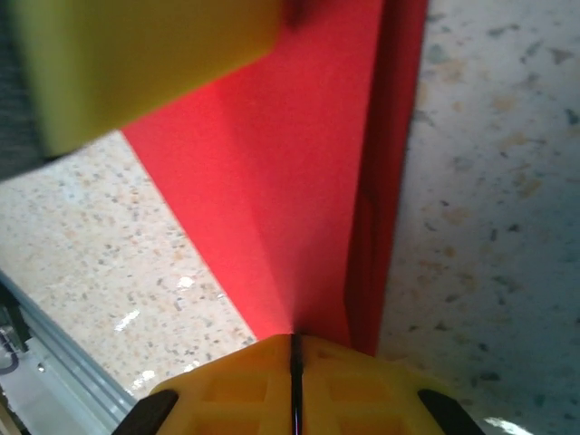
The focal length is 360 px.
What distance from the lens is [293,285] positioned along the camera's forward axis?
87mm

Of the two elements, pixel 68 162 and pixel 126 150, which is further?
pixel 68 162

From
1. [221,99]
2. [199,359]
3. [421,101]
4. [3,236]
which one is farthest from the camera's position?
[3,236]

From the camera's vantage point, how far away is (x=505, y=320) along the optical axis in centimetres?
6.3

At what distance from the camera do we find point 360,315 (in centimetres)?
7.9

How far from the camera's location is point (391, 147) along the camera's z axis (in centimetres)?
6.1

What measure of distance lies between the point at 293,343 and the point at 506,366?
4.3 cm

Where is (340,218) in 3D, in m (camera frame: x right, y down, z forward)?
(0.010, 0.000, 0.071)

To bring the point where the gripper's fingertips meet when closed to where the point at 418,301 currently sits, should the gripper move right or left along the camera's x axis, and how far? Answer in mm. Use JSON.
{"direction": "right", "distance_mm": 25}

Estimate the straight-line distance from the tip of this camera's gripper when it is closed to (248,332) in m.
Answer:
0.026

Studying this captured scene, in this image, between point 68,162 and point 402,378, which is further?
point 68,162

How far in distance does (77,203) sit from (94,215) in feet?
0.048

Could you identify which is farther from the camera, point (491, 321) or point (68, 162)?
point (68, 162)

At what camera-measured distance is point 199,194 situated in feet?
0.323

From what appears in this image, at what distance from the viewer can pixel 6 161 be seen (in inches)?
1.40

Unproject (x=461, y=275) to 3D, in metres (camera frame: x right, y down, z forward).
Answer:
(0.031, 0.010, 0.065)

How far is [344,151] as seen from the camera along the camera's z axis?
66mm

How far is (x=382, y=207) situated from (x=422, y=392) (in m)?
0.034

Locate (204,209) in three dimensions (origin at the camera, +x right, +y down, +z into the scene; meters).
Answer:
(-0.024, -0.003, 0.100)

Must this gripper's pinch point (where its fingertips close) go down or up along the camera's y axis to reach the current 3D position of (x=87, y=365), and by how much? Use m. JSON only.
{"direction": "down", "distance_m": 0.071}

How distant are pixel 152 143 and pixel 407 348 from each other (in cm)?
8.8

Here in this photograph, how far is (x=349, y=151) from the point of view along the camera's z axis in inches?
2.56

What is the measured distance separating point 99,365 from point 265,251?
0.692ft

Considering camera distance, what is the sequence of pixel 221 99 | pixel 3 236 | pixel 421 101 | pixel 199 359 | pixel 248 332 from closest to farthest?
pixel 421 101
pixel 221 99
pixel 248 332
pixel 199 359
pixel 3 236

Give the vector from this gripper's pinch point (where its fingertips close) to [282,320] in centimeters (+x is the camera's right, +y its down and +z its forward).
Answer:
(-0.4, -0.8, 0.3)

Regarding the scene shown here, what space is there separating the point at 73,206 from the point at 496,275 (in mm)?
169

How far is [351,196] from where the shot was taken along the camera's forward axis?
0.068m
